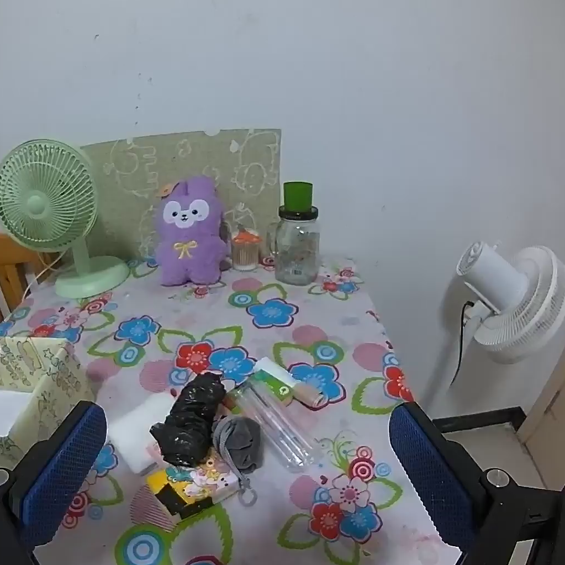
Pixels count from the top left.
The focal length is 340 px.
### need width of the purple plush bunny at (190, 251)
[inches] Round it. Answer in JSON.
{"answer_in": 5}

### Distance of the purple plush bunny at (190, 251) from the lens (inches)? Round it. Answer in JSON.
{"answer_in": 25}

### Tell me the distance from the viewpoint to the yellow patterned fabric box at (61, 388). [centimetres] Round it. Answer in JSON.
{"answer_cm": 31}

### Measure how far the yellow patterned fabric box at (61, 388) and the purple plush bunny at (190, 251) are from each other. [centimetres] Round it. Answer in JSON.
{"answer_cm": 37}

